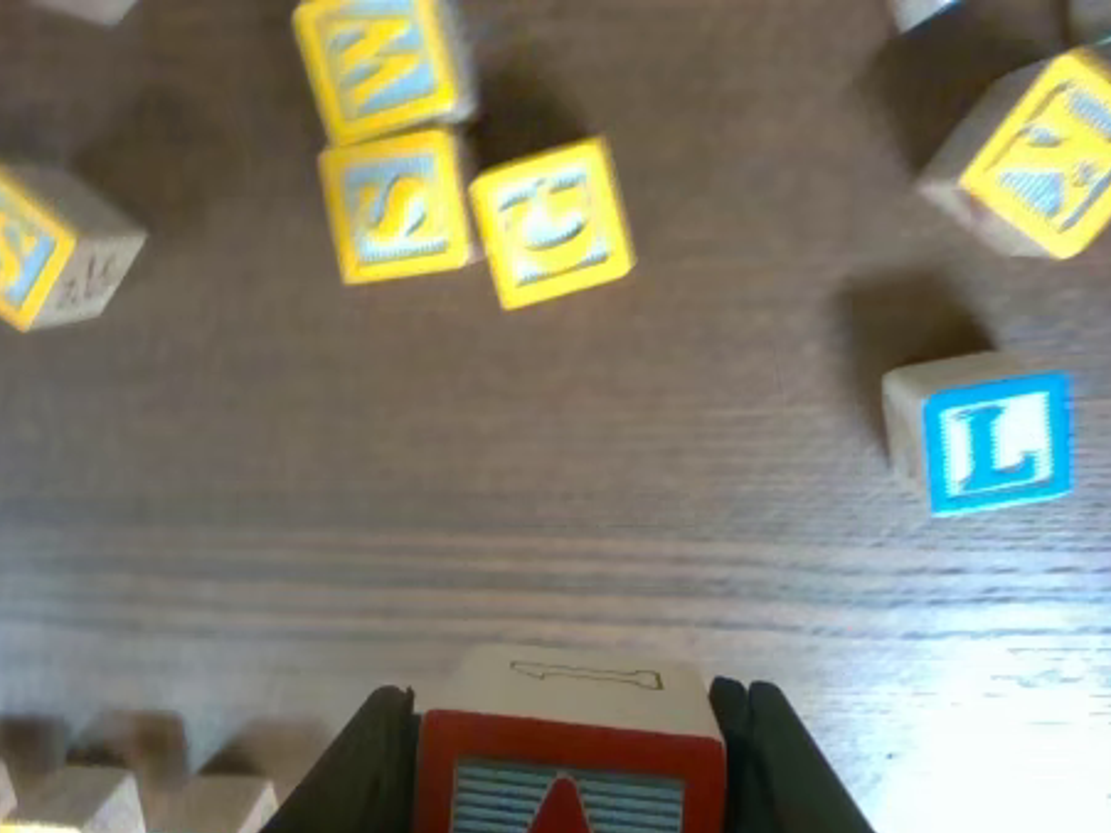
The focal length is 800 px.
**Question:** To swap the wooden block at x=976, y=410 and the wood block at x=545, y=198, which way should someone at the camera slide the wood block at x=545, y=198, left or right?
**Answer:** Right.

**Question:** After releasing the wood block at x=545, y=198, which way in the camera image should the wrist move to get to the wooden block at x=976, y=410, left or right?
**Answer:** Right.

